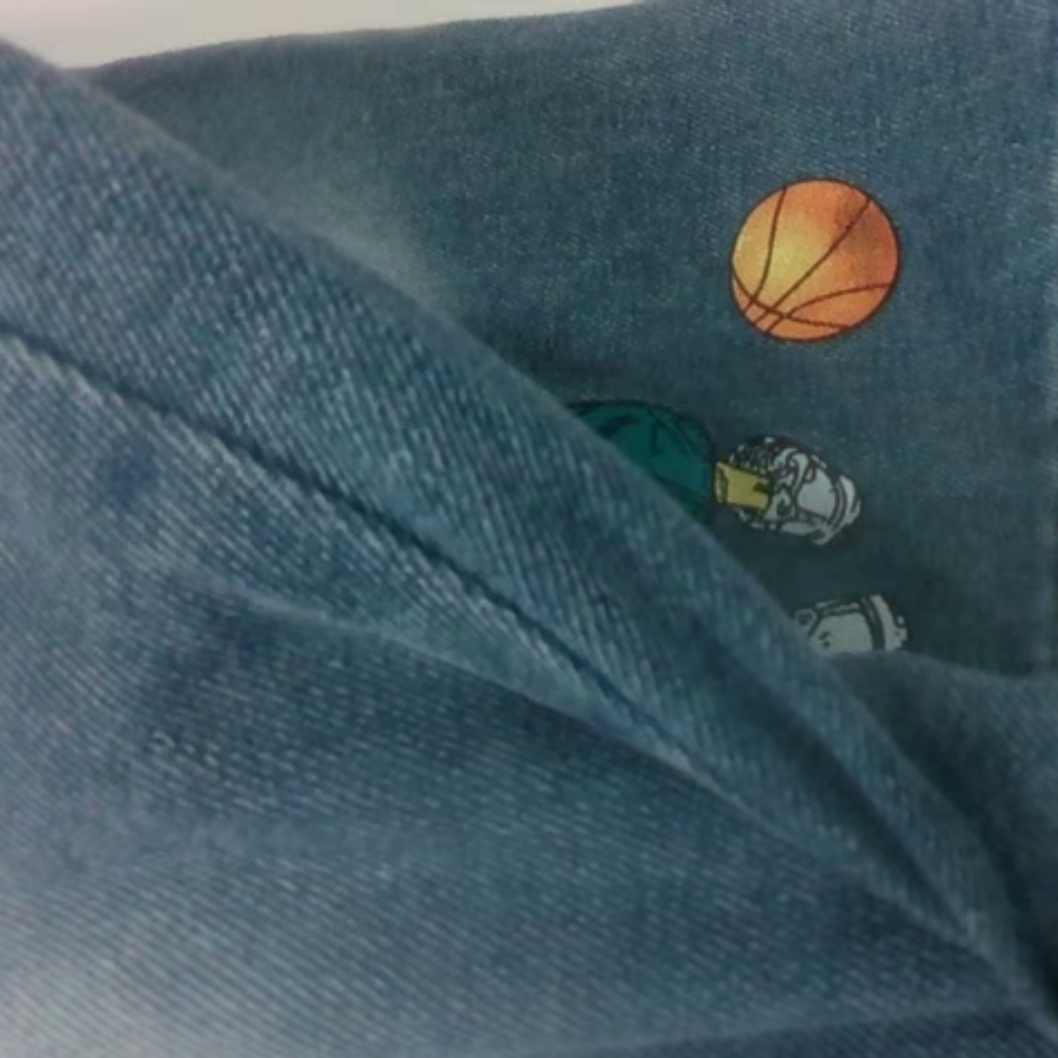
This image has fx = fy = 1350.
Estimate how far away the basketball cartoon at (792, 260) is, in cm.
25.4
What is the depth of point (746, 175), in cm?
26.0
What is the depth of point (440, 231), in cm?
26.8
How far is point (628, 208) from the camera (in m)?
0.262
